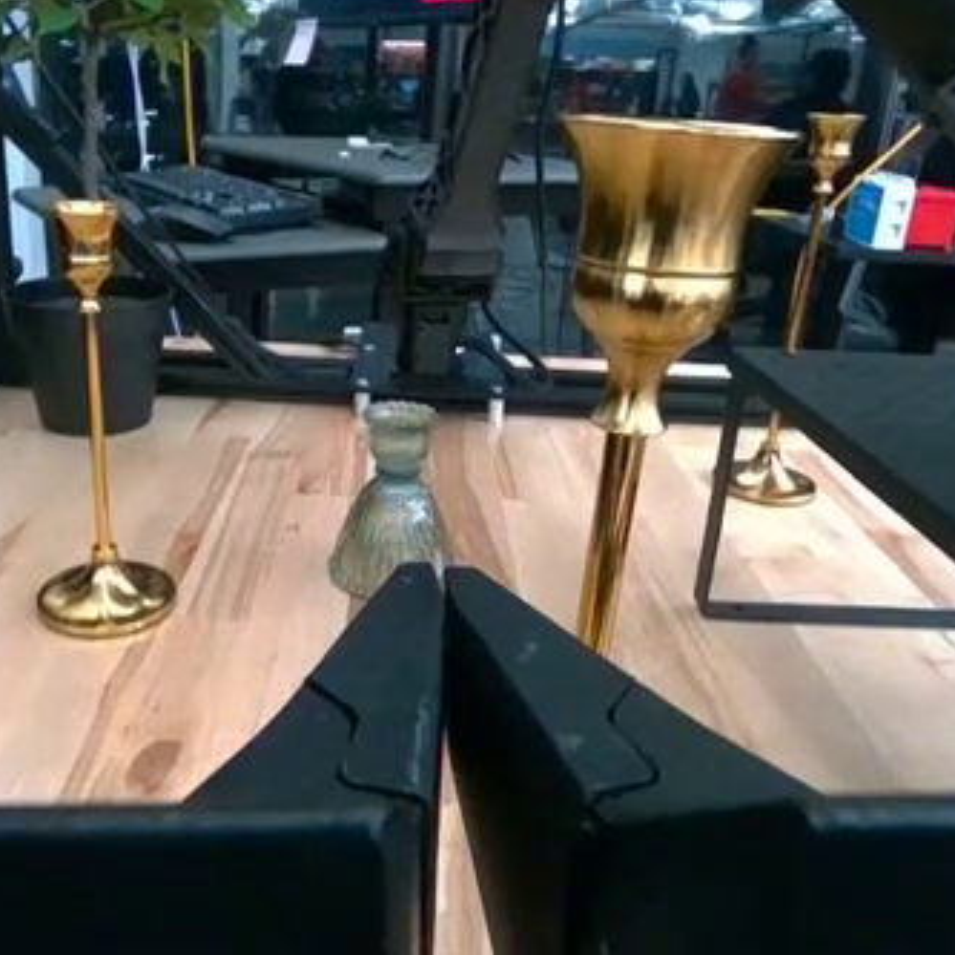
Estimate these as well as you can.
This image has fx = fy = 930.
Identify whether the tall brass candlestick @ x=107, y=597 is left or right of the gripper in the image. left
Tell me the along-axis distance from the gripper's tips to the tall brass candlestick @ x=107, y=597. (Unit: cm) 29.9 cm
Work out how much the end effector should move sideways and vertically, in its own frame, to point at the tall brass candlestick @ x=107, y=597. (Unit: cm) left: 13.7 cm, then down: 17.3 cm
